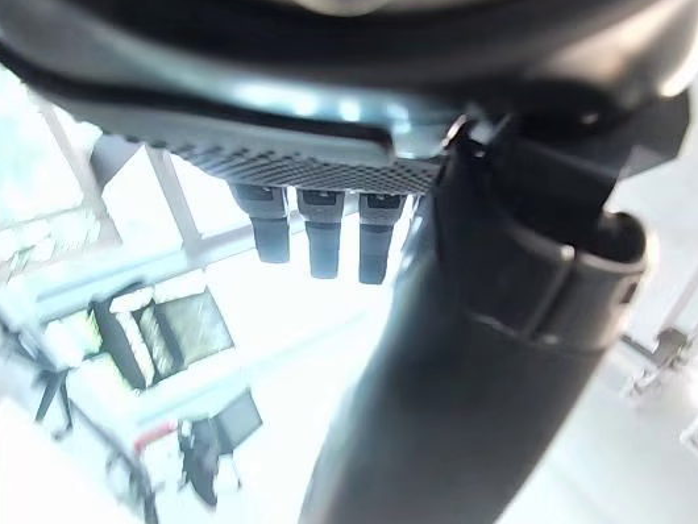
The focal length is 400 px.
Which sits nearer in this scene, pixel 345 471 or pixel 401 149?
pixel 401 149

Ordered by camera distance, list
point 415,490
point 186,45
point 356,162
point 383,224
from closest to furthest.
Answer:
point 186,45
point 356,162
point 415,490
point 383,224

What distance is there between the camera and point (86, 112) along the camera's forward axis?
0.076m

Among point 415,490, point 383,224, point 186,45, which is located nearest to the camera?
point 186,45

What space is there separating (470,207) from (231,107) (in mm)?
59

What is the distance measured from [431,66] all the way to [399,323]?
0.070 metres

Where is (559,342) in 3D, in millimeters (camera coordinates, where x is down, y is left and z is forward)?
(21, -53, 97)

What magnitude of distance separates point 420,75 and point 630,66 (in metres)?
0.028

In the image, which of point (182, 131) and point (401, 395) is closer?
point (182, 131)

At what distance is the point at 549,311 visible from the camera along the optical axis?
0.094 m

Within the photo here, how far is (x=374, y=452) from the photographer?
118 millimetres

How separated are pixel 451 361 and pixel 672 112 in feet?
0.236

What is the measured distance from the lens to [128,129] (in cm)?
8.0

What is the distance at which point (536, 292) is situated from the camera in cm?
9.3

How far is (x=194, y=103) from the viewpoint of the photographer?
0.071 m

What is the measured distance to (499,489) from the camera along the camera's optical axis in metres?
0.114

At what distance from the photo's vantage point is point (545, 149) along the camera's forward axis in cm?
7.0

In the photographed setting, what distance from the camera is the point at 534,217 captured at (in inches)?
3.64

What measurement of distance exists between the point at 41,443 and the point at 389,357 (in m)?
0.185

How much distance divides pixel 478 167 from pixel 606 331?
0.053 m

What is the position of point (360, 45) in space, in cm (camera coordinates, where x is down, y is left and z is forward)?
(-3.1, -0.2, 5.8)

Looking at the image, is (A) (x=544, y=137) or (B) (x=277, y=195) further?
(B) (x=277, y=195)

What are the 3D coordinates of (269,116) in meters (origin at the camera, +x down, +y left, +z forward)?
(-0.025, 0.014, 0.072)
